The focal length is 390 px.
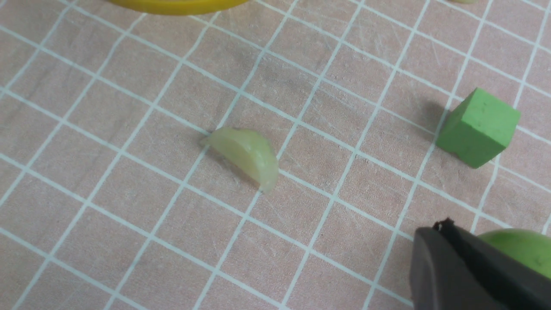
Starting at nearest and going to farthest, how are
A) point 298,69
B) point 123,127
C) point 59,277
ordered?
point 59,277, point 123,127, point 298,69

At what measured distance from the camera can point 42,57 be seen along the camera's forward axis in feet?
0.973

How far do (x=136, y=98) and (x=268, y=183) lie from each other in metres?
0.118

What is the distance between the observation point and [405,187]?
0.286 metres

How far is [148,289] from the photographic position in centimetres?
25.2

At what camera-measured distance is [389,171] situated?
0.949ft

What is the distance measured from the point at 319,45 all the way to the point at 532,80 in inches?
7.06

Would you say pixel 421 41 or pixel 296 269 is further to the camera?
pixel 421 41

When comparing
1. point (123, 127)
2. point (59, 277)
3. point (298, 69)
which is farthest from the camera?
point (298, 69)

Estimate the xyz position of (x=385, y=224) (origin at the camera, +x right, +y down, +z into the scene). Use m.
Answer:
(0.072, 0.044, 0.277)

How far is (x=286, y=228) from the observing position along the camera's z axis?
270mm

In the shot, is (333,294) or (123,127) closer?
(333,294)

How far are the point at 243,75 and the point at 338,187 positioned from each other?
11.3cm

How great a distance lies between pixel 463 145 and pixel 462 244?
20.4 cm

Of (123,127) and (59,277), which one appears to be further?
(123,127)

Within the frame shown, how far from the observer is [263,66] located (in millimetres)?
308

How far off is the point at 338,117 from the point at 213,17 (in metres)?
0.131

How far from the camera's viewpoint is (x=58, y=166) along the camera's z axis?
0.273 meters

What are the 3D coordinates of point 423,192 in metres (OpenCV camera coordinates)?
(0.102, 0.022, 0.286)

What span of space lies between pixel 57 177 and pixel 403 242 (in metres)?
0.244

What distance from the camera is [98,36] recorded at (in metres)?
0.305

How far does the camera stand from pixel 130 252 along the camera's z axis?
258 mm

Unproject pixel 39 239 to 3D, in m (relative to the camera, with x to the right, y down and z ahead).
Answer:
(-0.160, 0.050, 0.257)
